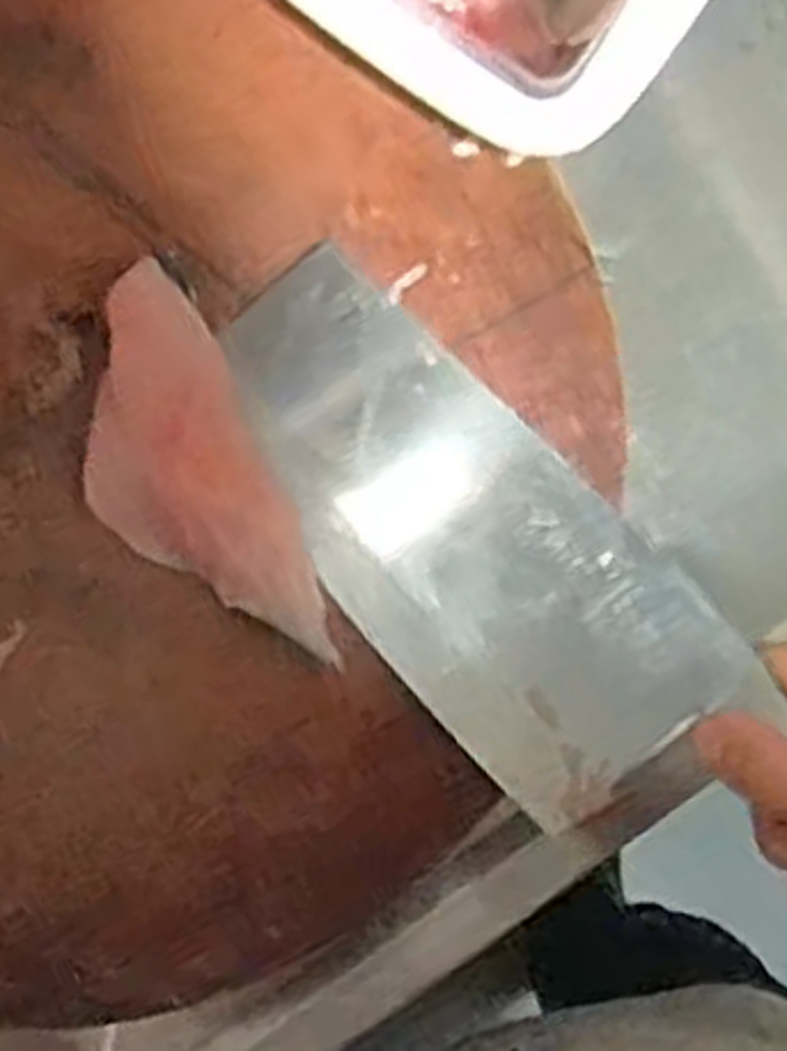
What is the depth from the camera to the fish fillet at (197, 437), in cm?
47.5
